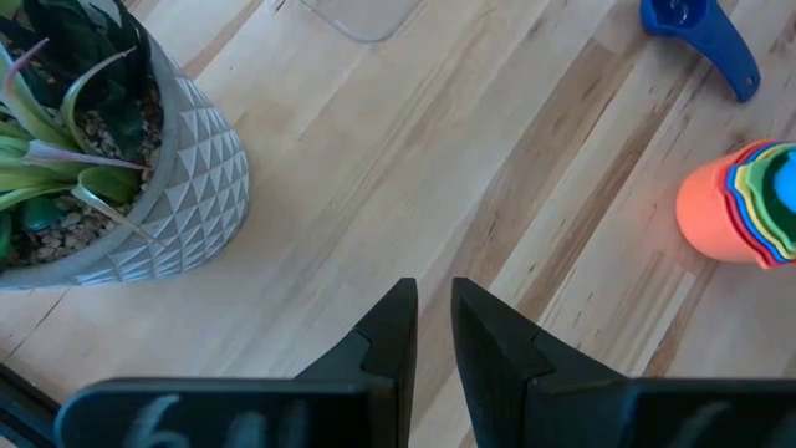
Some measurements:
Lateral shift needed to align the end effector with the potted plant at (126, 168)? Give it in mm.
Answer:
Estimate: 122 mm left.
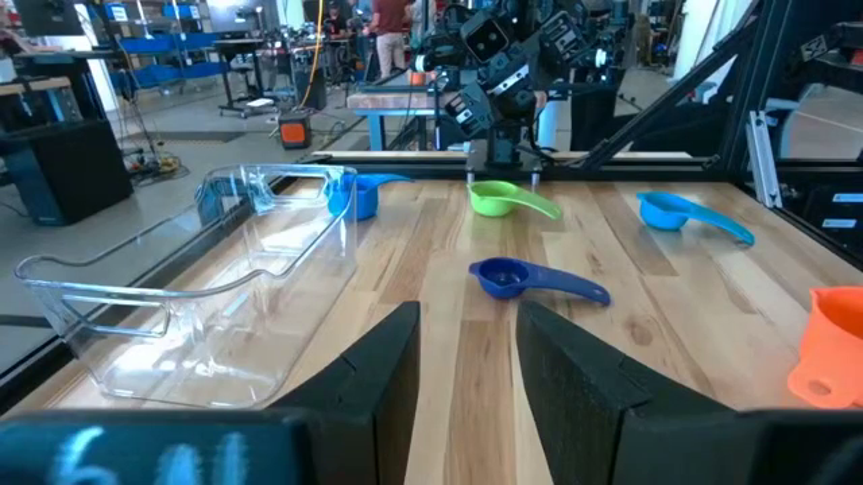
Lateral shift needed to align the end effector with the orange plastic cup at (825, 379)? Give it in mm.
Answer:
Estimate: 224 mm right.
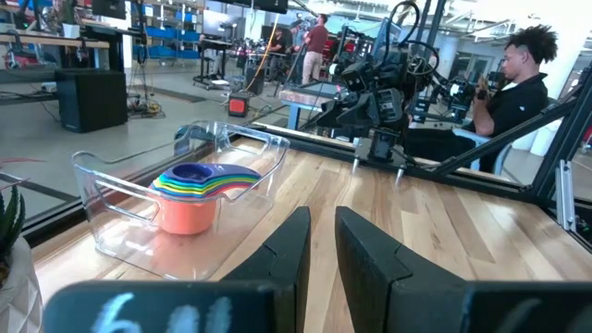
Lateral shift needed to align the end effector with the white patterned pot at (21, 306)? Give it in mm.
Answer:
Estimate: 137 mm left.
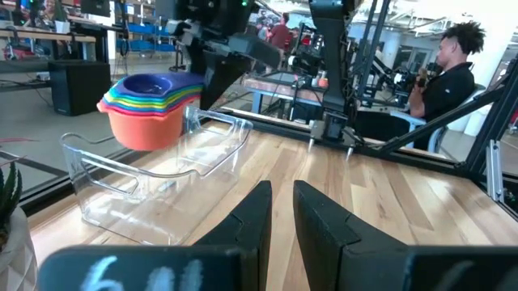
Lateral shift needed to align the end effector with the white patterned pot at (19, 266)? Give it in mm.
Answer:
Estimate: 138 mm left.
